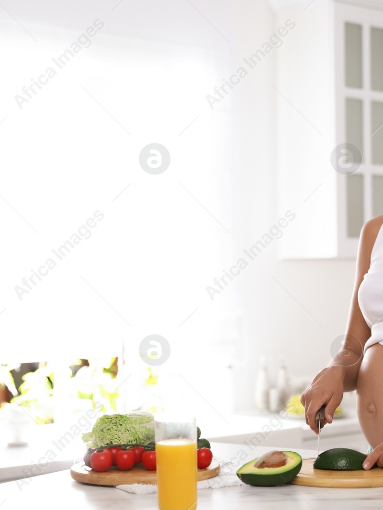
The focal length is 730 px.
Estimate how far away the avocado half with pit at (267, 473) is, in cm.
124.2
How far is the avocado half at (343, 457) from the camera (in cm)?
127.7
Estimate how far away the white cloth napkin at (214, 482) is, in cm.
124.8
